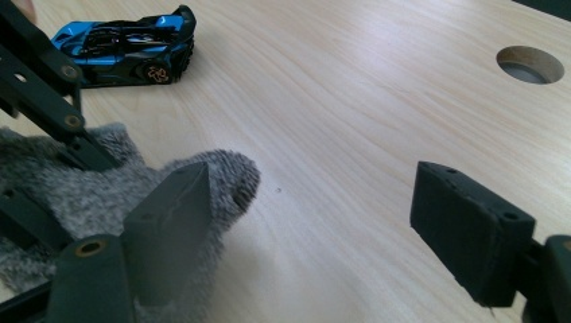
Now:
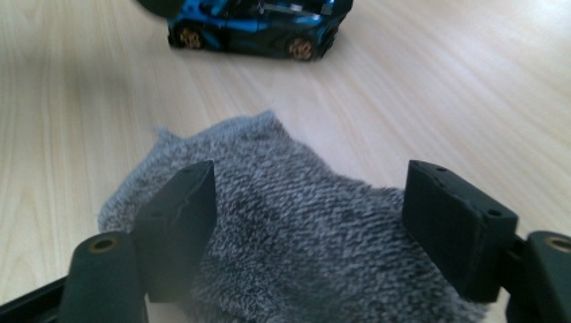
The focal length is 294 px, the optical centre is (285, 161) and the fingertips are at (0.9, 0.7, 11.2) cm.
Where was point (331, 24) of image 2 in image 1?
[177, 50]
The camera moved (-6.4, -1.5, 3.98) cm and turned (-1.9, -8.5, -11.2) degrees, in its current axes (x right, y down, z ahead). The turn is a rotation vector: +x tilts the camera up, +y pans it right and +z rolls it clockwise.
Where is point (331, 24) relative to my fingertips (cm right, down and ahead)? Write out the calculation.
Same point in image 1: (177, 50)
Lens distortion: small
Without the rotation = (177, 50) rotated by (1.9, 8.5, 11.2) degrees = (246, 29)
Disparity in x = 246 - 331 = -85 px
Pixels from centre = 246 - 285 = -39 px
Depth = (focal length · move right - pixels from centre · move ahead) / disparity = (294 · (-6.4) - (-39) · 3.98) / (-85) = (-1881.6 - (-155.22)) / (-85) = -1726.38 / (-85) = 20.3 cm
Right of the camera = (x - centre x) · depth / focal length = (331 - 285) · 20.3 / 294 = 3.2 cm
Down from the camera = (y - centre y) · depth / focal length = (24 - 161) · 20.3 / 294 = -9.5 cm
Offset = (right, down, depth) - fingertips = (3.2, -9.5, 20.3) - (0.9, 0.7, 11.2) = (2.3, -10.2, 9.1) cm
Between the fingers? no
